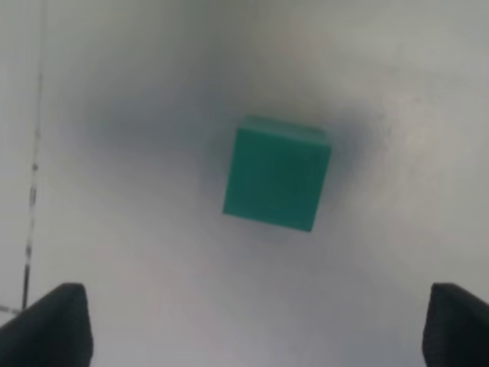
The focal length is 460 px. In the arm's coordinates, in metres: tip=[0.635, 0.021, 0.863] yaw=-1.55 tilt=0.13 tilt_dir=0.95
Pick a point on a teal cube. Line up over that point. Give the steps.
Teal cube: pixel (280, 158)
Going straight down, the gripper lands at: (275, 191)
Offset right in the image ≈ 0.002 m
Offset up in the image ≈ 0.015 m
Image right, in the arm's axes = (cos(yaw), sin(yaw)) = (cos(-1.55), sin(-1.55)) = (0.021, -1.000)
Image up, in the arm's axes = (-sin(yaw), cos(yaw)) = (1.000, 0.021)
Move = offset right * image right + offset up * image up = 0.002 * (0.021, -1.000) + 0.015 * (1.000, 0.021) = (0.015, -0.002) m
Goal = tip + move = (0.635, 0.021) + (0.015, -0.002) = (0.650, 0.019) m
Length of the move = sqrt(0.015^2 + (-0.002)^2) = 0.015 m
Lined up before moving (within 0.02 m)? 0.015 < 0.02, so yes
